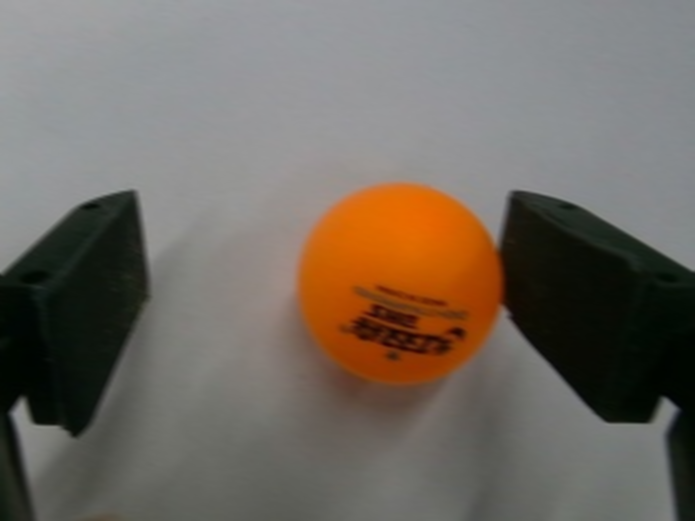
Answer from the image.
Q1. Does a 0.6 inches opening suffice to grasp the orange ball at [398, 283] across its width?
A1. nope

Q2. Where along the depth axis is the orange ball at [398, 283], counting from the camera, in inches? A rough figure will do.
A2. 3 inches from the camera.

